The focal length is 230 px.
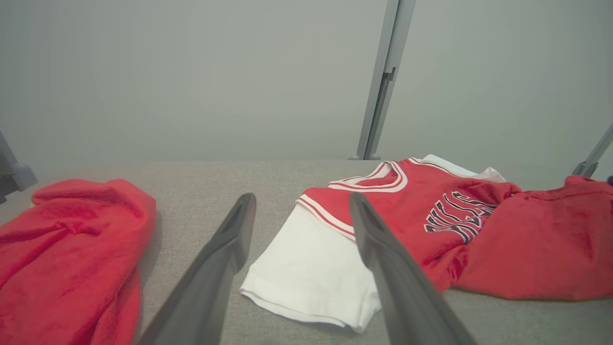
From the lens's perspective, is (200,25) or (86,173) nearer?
(86,173)

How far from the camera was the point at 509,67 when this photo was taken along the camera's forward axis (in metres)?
0.664

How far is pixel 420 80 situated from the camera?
0.653m

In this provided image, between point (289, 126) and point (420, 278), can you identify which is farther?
point (289, 126)

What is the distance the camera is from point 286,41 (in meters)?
0.548

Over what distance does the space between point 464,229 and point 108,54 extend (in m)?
0.730

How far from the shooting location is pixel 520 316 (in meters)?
0.189

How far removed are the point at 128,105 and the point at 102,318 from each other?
581 mm

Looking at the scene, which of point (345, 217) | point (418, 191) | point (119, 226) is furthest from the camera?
point (418, 191)

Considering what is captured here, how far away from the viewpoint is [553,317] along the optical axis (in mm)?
189

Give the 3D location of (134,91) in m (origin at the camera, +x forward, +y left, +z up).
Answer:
(0.546, 0.407, 0.216)

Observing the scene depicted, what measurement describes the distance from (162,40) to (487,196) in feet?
2.233

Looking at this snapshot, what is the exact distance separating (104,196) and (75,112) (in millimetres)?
517

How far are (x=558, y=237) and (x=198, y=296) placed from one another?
328 millimetres

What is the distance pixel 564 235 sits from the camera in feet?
0.744

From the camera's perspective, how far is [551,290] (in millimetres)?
195

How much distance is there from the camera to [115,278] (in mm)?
162

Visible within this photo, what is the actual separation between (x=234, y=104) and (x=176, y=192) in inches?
14.43

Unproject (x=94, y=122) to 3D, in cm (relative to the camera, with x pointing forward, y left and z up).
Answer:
(56.6, 52.6, 14.8)

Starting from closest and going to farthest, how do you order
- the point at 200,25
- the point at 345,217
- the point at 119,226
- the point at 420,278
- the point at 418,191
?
the point at 420,278 → the point at 119,226 → the point at 345,217 → the point at 418,191 → the point at 200,25

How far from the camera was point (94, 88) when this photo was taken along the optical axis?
0.527 meters

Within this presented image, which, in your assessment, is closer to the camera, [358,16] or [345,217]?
[345,217]

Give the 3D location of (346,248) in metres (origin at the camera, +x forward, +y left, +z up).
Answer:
(0.232, -0.040, -0.065)
